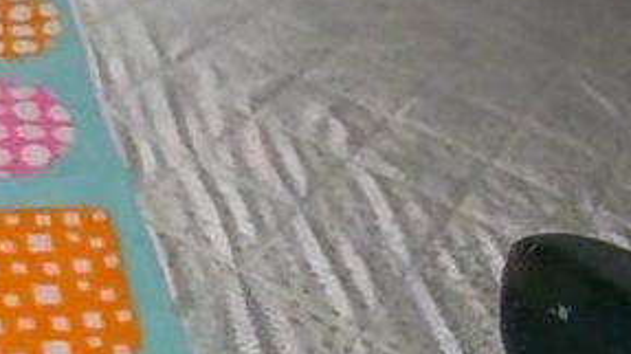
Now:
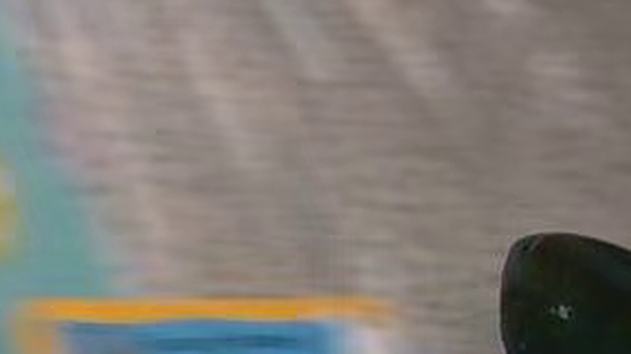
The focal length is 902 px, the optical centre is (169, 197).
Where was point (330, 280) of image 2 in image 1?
out of view
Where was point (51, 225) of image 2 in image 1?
out of view
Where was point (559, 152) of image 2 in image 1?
out of view
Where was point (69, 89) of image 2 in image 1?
out of view
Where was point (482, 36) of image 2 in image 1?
out of view
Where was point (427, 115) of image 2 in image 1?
out of view
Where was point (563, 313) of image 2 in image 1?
on the gripper
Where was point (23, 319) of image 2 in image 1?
out of view
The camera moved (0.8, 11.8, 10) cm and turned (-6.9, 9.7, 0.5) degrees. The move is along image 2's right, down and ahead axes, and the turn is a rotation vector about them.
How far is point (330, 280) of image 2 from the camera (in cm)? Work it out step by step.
Match in image 1: out of view, so can't triangulate
Estimated depth ≈ 39.3 cm
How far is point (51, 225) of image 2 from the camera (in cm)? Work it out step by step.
Match in image 1: out of view, so can't triangulate
Estimated depth ≈ 35.5 cm
